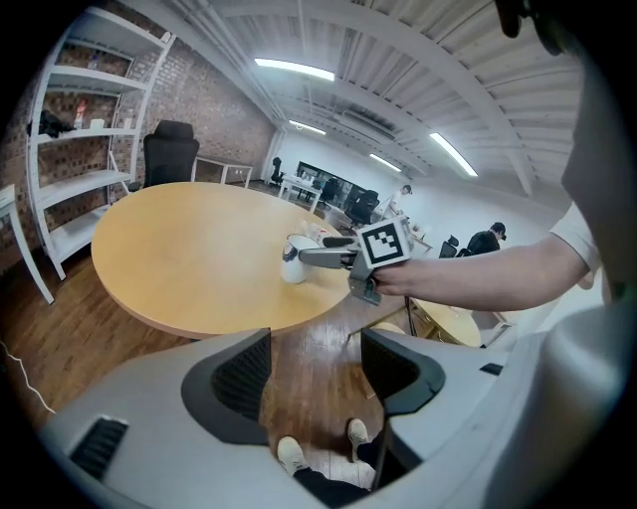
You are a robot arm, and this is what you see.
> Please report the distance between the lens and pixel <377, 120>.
286.2 cm
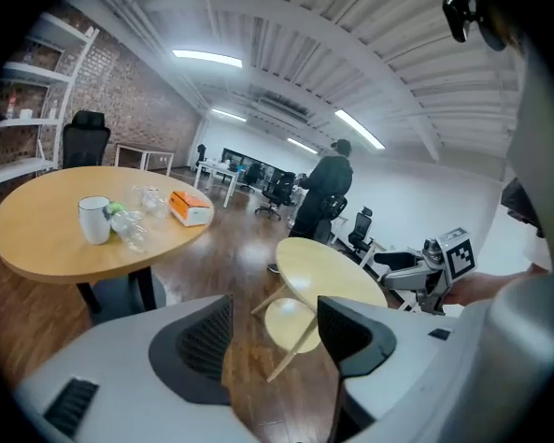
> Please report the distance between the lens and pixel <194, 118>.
428.5 cm
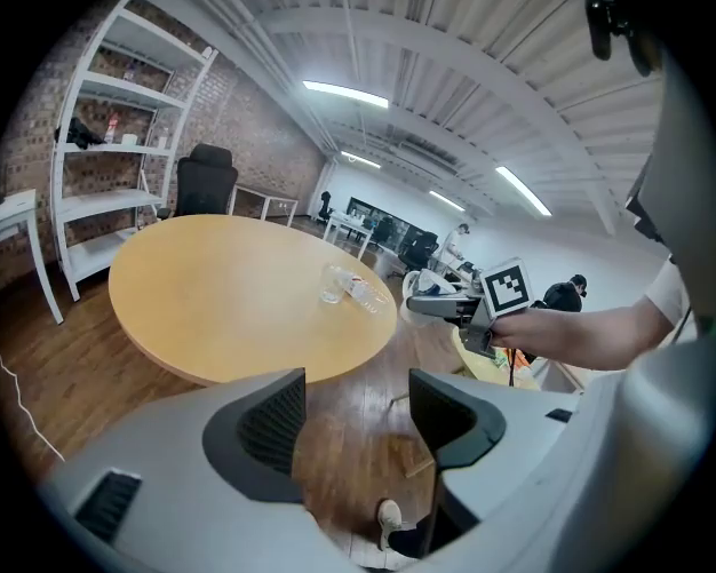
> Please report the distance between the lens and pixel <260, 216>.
352.3 cm
